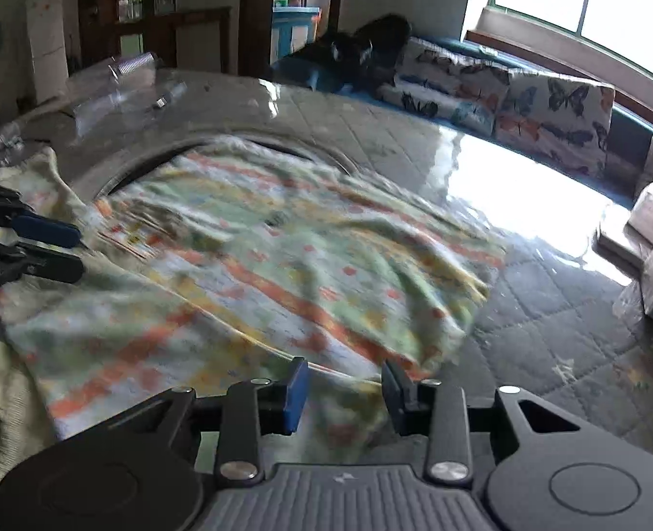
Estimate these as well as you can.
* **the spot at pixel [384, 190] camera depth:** 333 mm
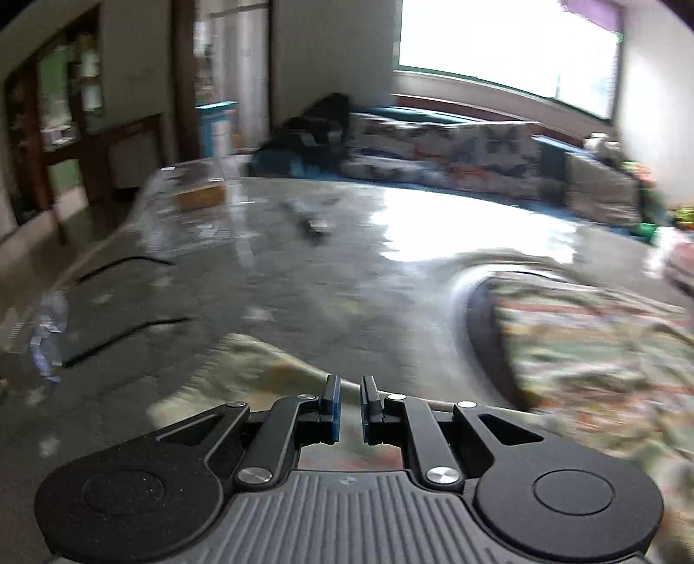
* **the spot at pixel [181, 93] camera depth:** 1774 mm
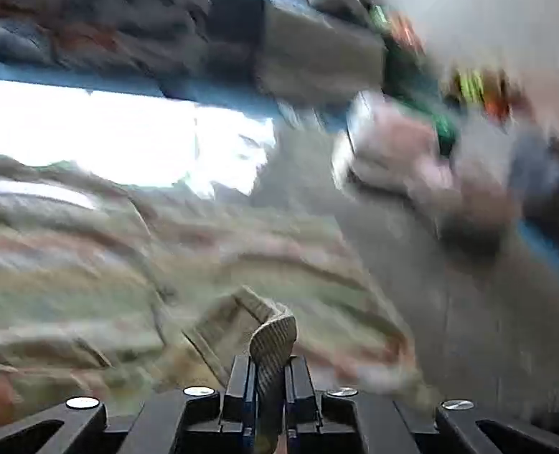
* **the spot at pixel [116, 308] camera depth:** 309 mm
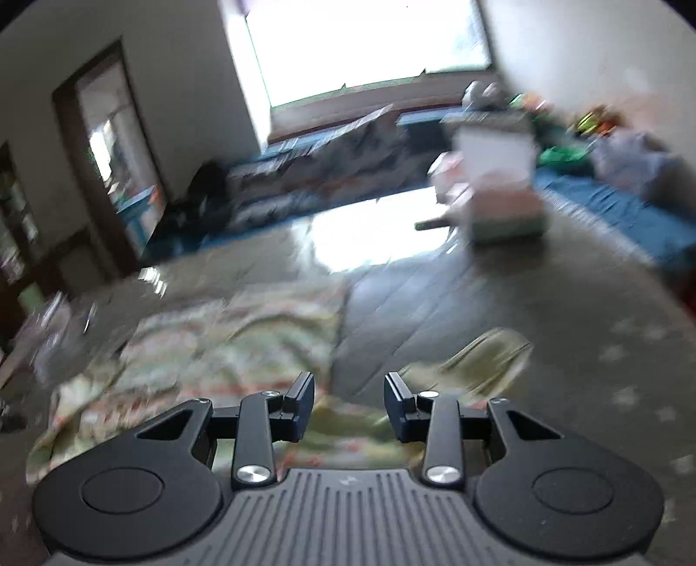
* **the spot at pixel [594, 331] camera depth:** 218 mm
